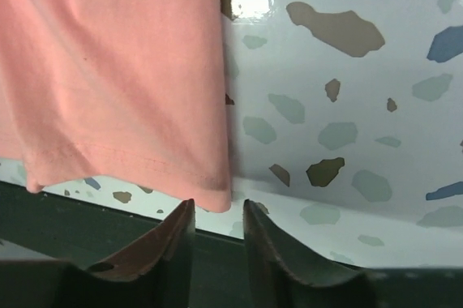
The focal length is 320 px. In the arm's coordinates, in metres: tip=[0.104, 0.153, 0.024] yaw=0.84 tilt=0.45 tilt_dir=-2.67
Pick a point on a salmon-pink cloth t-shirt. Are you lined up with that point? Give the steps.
Salmon-pink cloth t-shirt: pixel (89, 70)
Spot straight below the gripper: (226, 190)
Gap right in the image ~ -0.059 m
Gap up in the image ~ 0.055 m
Image right, in the arm's axes = (cos(yaw), sin(yaw)) = (cos(0.84), sin(0.84)) = (0.667, 0.745)
Image up, in the arm's axes = (-sin(yaw), cos(yaw)) = (-0.745, 0.667)
Move = gap right * image right + gap up * image up = -0.059 * (0.667, 0.745) + 0.055 * (-0.745, 0.667) = (-0.080, -0.007) m
New position = tip + move = (0.104, 0.153) + (-0.080, -0.007) = (0.024, 0.146) m
Distance to move = sqrt((-0.080)**2 + (-0.007)**2) = 0.080 m
Lined up (within 0.02 m)? 0.080 >= 0.02, so no
